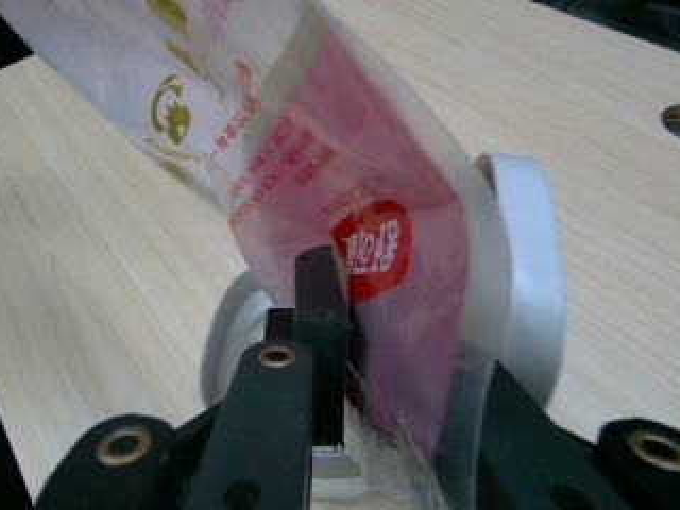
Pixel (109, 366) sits 28 cm from the camera.
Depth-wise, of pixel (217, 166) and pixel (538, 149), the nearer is pixel (217, 166).
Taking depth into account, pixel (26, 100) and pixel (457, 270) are 53 cm apart.
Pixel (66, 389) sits 27 cm from the camera.
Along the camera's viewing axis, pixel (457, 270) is 7 cm out.
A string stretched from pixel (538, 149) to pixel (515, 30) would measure 17 cm.
